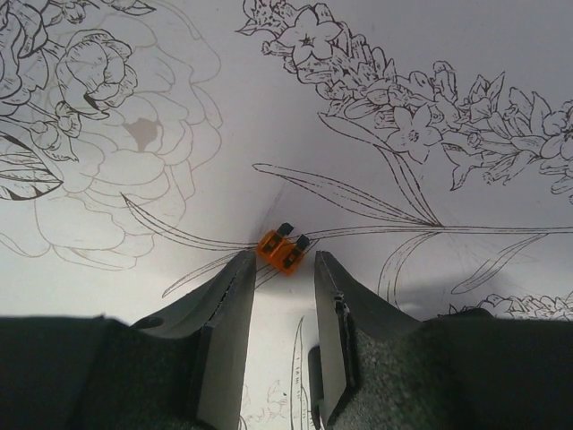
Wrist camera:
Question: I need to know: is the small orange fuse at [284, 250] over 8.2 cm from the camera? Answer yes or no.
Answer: Yes

